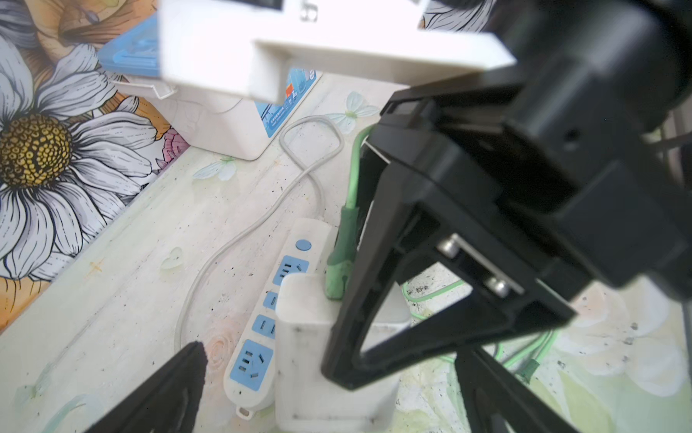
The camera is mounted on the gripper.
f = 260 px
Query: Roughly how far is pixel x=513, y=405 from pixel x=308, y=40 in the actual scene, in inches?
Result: 4.1 in
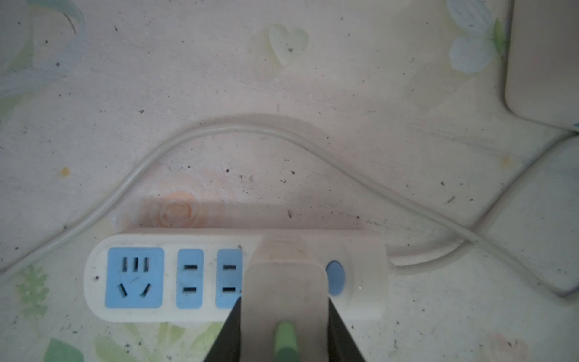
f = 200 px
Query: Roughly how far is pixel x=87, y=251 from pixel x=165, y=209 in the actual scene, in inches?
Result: 2.5 in
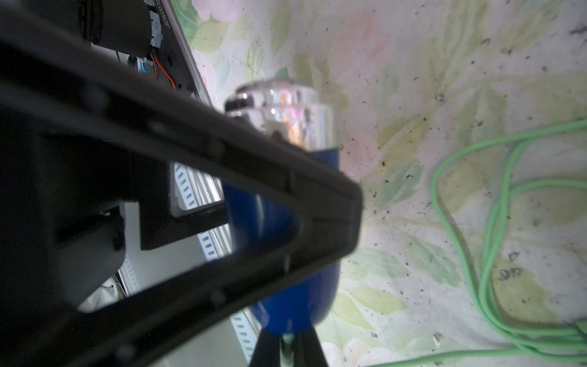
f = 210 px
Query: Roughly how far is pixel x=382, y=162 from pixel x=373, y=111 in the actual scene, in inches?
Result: 1.5 in
